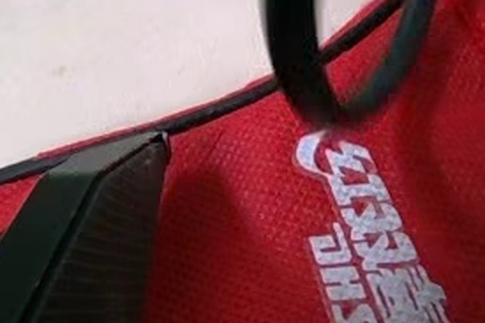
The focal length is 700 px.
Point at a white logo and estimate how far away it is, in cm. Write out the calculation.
Position in the image: (399, 306)
Edges: (311, 252), (401, 226)
Apparent size = √((401 - 311)² + (252 - 226)²) = 94 px
Real size ≈ 1.3 cm
Distance from the camera = focal length × real size / apparent size = 700 × 1.3 / 94 = 9.7 cm
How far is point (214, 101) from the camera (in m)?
0.127
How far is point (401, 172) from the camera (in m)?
0.100
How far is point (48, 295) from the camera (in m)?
0.063
